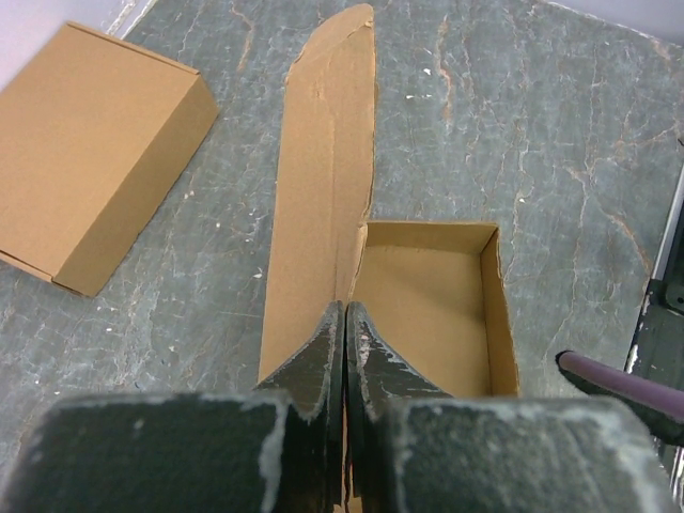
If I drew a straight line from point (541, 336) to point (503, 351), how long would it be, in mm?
68 mm
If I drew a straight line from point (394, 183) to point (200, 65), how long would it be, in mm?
298 mm
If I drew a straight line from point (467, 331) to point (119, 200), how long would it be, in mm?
366 mm
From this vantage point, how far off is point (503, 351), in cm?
37.4 cm
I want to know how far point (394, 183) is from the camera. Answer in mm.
474 mm
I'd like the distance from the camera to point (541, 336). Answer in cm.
41.6 cm
